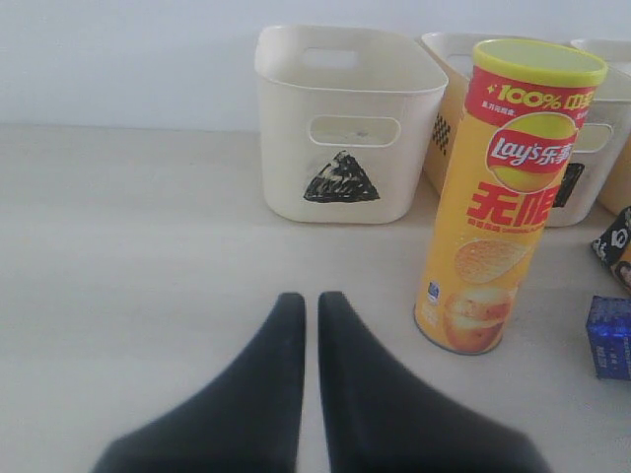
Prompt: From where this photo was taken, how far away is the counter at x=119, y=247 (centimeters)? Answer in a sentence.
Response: The z-distance from the camera to the counter at x=119, y=247 is 42.3 cm.

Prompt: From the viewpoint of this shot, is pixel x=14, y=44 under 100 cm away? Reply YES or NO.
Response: YES

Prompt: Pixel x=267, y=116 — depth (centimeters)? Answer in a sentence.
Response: Seen from the camera, pixel x=267, y=116 lies at a depth of 41.3 cm.

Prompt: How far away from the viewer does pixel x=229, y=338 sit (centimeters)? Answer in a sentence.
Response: From where the picture was taken, pixel x=229, y=338 is about 34.5 cm away.

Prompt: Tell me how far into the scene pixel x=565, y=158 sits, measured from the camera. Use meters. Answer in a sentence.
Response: The depth of pixel x=565, y=158 is 0.256 m.

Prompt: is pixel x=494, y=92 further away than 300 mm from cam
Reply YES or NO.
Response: NO

